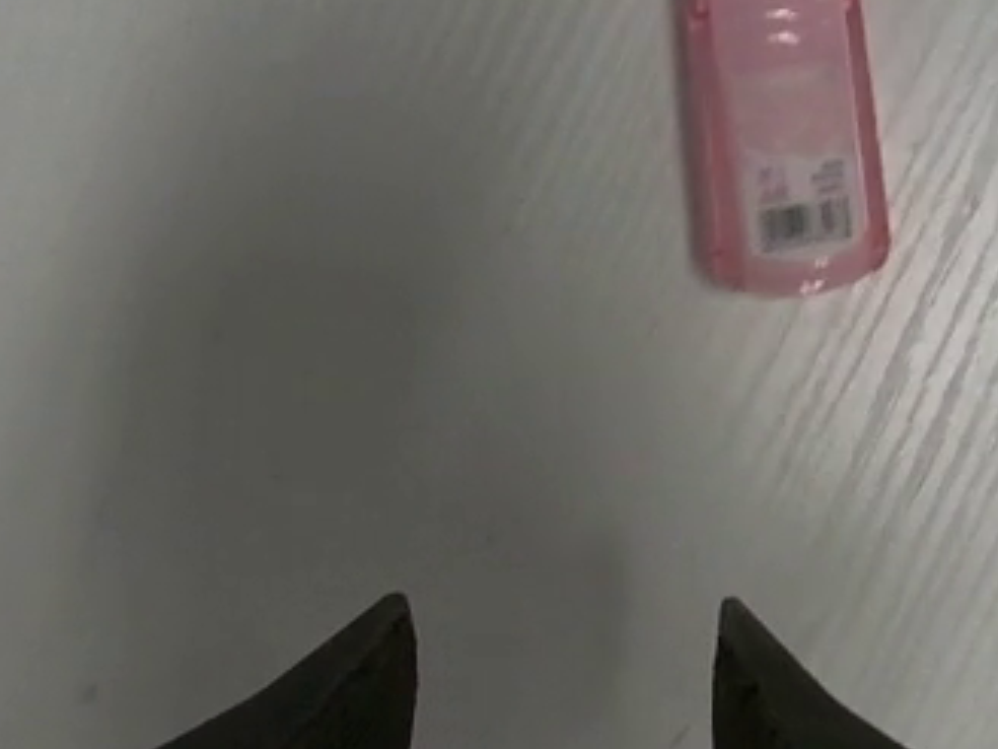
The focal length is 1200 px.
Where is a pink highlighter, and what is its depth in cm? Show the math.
Location: (780, 77)
Edges: (688, 24), (858, 9)
Apparent size = √((858 - 688)² + (24 - 9)²) = 171 px
Physical size ≈ 2.6 cm
Depth = focal length · physical size / apparent size = 1200 · 2.6 / 171 = 18.2 cm
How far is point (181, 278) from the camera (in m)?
0.19
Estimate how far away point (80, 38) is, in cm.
18.5
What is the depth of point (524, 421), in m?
0.19
